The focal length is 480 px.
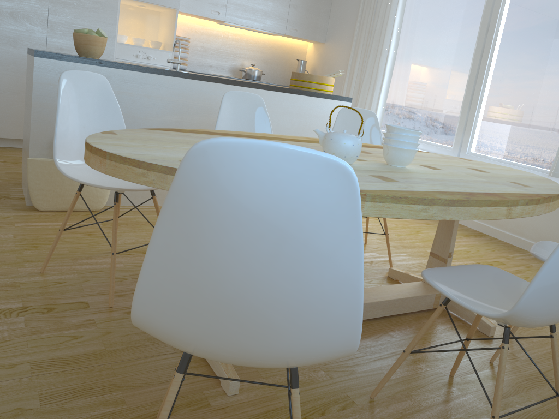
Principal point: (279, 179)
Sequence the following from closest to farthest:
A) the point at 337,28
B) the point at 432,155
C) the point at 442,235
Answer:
the point at 442,235
the point at 432,155
the point at 337,28

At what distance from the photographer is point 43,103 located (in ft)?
9.55

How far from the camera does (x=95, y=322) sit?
1.82 metres

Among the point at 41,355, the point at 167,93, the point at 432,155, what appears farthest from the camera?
the point at 167,93

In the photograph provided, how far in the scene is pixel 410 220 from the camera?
4.18 m

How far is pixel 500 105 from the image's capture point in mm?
4133

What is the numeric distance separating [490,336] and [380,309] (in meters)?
0.53

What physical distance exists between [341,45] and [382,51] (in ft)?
2.86

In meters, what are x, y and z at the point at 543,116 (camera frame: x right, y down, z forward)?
(2.09, -0.49, 3.81)

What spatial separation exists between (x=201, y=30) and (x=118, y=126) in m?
3.70

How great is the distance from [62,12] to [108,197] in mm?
2265

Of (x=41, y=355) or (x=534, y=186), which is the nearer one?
(x=41, y=355)

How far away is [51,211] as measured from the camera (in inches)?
117

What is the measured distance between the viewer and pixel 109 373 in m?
1.55

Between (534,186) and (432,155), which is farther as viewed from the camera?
(432,155)

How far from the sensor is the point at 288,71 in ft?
21.1

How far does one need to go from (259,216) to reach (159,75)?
2.69 metres

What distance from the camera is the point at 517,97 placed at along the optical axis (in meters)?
4.00

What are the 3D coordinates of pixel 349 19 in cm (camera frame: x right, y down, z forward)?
(83, -190, 575)

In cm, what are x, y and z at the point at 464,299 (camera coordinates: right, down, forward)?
(53, 35, 139)

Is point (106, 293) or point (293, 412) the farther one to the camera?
point (106, 293)

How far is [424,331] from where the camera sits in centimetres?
153

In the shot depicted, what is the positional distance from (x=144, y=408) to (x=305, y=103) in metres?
2.81
